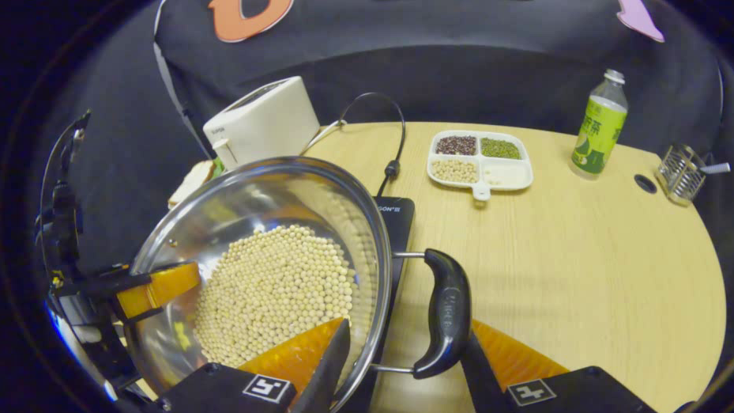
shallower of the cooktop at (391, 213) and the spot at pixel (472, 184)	cooktop at (391, 213)
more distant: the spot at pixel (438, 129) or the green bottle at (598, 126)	spot at pixel (438, 129)
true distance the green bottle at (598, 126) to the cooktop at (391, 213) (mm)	326
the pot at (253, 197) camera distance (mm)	258
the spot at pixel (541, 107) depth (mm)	454
